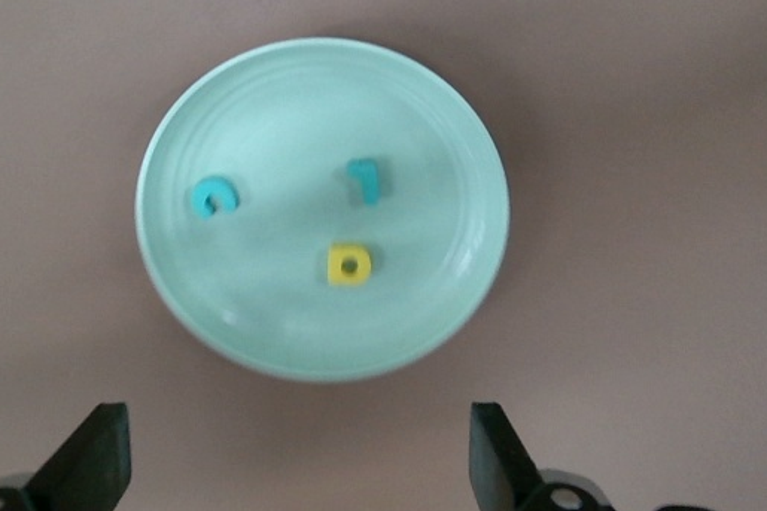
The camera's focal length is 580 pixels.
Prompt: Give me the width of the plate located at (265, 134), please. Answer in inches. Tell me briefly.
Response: The plate located at (265, 134) is roughly 7.6 inches across.

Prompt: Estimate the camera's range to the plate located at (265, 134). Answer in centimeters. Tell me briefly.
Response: The z-distance from the camera to the plate located at (265, 134) is 30.8 centimeters.

